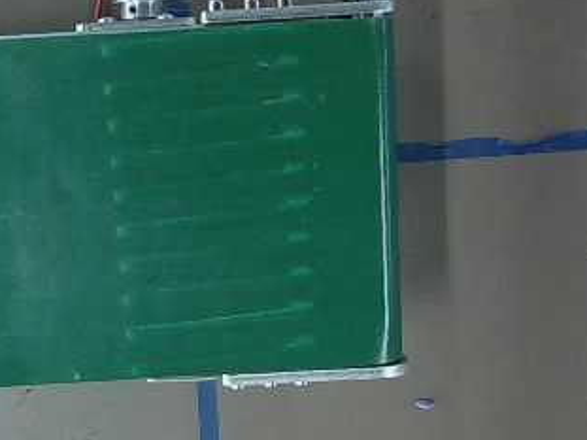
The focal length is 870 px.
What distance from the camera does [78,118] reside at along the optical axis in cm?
36.0

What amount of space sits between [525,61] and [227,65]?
163 mm

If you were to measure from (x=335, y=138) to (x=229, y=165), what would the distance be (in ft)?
0.15

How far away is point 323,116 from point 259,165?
0.03m

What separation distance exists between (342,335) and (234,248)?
6.0 centimetres

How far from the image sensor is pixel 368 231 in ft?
1.23

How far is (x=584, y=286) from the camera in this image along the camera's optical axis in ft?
1.51

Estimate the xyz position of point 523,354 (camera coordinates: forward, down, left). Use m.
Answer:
(0.463, 0.070, -0.119)

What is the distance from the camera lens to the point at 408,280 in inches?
17.79

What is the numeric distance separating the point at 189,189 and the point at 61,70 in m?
0.07

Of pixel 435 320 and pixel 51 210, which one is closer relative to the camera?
pixel 51 210

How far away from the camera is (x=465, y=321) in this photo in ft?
1.50

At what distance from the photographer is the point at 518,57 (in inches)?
17.31

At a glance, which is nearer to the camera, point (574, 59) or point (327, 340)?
point (327, 340)

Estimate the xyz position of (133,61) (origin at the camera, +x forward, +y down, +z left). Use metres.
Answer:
(0.358, -0.066, 0.066)

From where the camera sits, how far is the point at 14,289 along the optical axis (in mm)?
367

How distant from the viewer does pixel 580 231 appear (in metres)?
0.46

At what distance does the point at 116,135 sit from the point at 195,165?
0.117 ft

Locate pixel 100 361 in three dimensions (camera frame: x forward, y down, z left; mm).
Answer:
(371, 61, 83)

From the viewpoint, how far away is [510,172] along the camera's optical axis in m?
0.45
